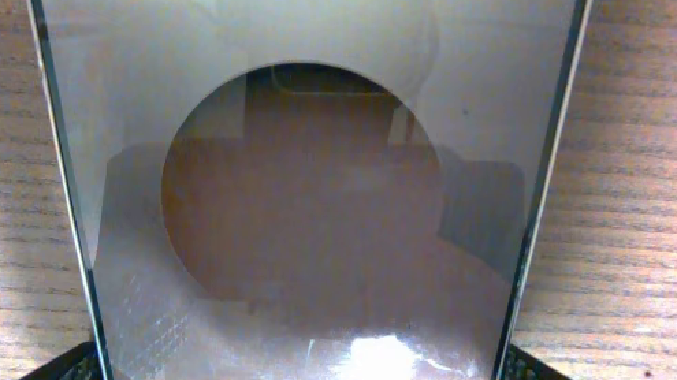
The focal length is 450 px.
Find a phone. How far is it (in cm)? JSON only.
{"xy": [307, 110], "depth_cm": 7.4}
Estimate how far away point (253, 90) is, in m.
0.073
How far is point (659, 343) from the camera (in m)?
0.096
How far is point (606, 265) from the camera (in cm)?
8.8
